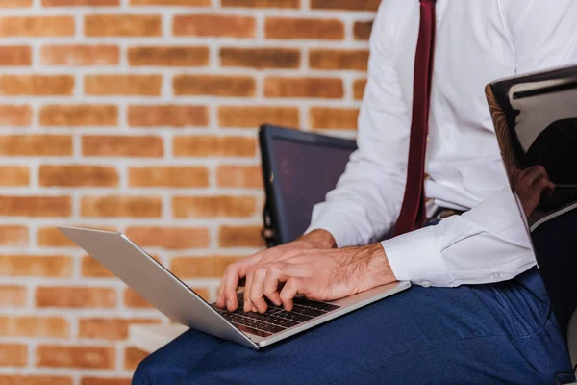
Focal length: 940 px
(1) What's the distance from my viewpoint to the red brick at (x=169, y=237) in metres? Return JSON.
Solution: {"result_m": 2.34}
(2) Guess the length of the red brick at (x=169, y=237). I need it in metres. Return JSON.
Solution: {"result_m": 0.21}
